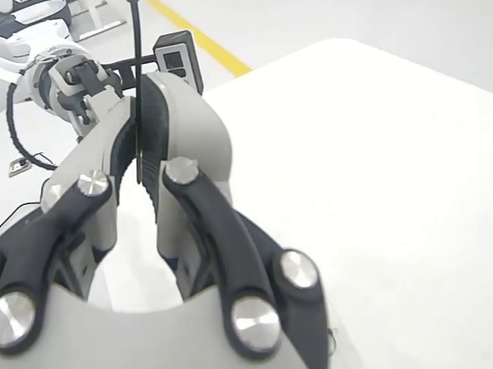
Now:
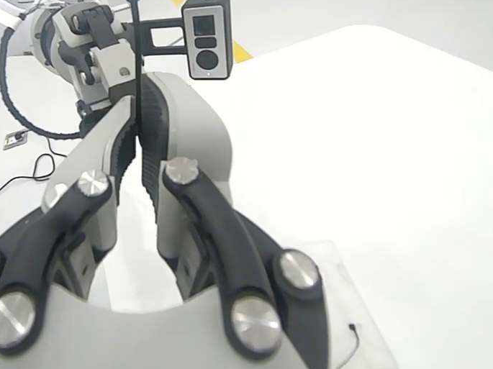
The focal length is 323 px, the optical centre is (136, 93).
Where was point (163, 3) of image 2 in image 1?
[153, 16]
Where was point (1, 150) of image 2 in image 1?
[7, 178]
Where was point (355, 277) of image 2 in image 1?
[331, 286]
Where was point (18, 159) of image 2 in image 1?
[24, 185]
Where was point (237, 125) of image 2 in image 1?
hidden
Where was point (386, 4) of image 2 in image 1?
[369, 2]
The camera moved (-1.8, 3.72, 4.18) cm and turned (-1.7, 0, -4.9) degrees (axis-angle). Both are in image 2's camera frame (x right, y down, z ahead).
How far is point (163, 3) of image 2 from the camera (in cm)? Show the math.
Same point in image 1: (153, 16)
Lens distortion: small
Corrected for the turn = (153, 16) rotated by (1.7, 0, 4.9) degrees = (160, 8)
Shift in y = 8 - 3 = 5 px, too small to triangulate
Depth ≈ 267.3 cm
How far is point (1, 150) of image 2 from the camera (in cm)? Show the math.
Same point in image 1: (7, 178)
Lens distortion: small
Corrected for the turn = (7, 178) rotated by (1.7, 0, 4.9) degrees = (2, 157)
Shift in y = 157 - 150 = 7 px, too small to triangulate
Depth ≈ 160.2 cm
